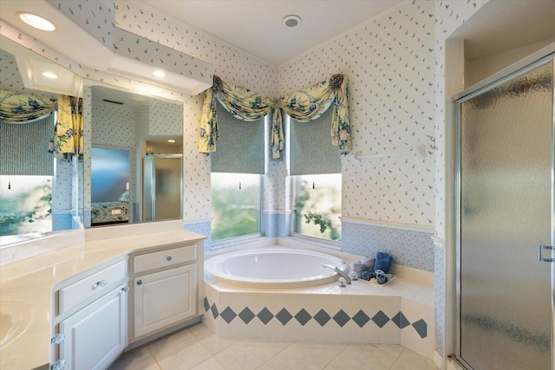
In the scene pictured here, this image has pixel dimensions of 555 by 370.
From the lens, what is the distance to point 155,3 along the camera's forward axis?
7.40 ft

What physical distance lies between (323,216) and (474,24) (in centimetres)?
214

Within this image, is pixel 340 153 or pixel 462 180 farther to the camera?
pixel 340 153

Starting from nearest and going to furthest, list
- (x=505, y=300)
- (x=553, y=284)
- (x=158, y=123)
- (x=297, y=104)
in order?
(x=553, y=284), (x=505, y=300), (x=158, y=123), (x=297, y=104)

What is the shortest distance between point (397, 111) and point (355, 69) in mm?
678

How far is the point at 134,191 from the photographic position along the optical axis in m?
2.27

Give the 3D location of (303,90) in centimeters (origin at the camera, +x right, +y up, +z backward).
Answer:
(30, 111, -297)

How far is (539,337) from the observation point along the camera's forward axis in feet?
3.85

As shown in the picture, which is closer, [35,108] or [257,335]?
[35,108]

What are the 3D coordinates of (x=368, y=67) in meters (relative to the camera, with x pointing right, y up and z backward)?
(0.90, 1.18, -2.52)

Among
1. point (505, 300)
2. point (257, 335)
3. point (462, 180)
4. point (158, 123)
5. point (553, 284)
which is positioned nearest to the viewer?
point (553, 284)

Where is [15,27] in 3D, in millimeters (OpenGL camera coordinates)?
(-1525, 918, -1469)

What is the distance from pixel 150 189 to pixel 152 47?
1.22m

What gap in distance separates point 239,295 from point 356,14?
2.74 m

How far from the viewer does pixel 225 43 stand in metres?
2.86

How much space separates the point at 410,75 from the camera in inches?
87.6

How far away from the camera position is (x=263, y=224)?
340 centimetres

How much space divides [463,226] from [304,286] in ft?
3.97

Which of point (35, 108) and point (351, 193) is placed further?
point (351, 193)

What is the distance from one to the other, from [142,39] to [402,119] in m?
2.28

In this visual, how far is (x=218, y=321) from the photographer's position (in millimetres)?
2062

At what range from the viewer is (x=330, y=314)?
1.97 m

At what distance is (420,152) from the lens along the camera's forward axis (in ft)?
6.97
